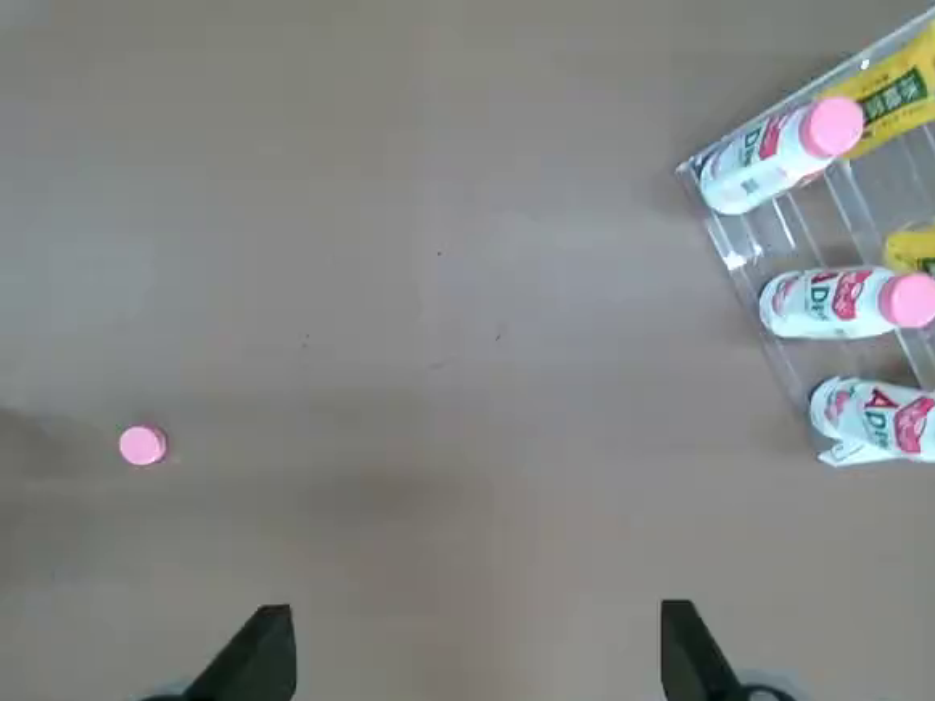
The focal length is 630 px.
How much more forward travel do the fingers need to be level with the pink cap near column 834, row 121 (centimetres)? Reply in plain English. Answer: 30.3 centimetres more.
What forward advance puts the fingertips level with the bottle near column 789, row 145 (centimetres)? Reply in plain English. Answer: 33.0 centimetres forward.
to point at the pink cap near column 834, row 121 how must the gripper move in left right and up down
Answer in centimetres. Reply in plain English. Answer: Adjust 22.9 centimetres to the right and 20.8 centimetres up.
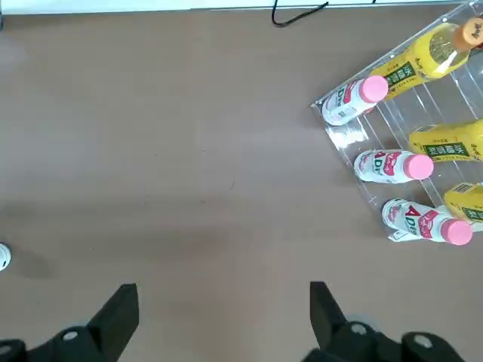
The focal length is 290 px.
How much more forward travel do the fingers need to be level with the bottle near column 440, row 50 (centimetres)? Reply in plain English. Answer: 23.3 centimetres more.
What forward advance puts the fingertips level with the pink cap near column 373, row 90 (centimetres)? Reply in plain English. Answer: 30.4 centimetres forward.
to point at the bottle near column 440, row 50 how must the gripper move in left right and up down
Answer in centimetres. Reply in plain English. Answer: Adjust 25.6 centimetres to the right and 19.4 centimetres up.
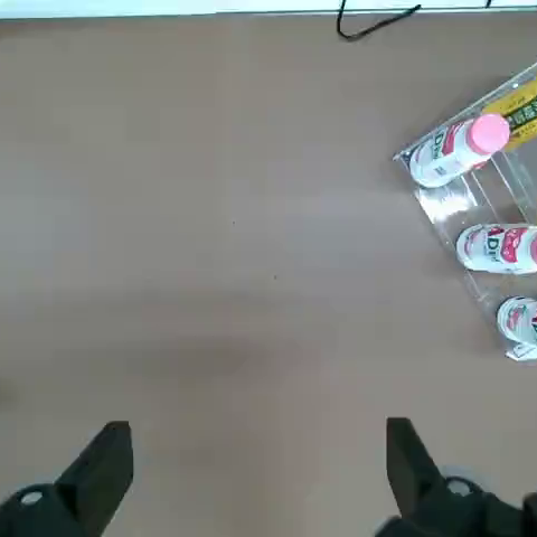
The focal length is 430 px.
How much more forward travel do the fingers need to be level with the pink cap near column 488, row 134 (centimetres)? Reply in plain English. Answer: 30.3 centimetres more.
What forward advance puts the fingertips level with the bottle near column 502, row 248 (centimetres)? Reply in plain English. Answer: 35.7 centimetres forward.
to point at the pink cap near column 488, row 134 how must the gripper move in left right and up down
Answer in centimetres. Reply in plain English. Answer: Adjust 21.2 centimetres to the right and 15.9 centimetres up.
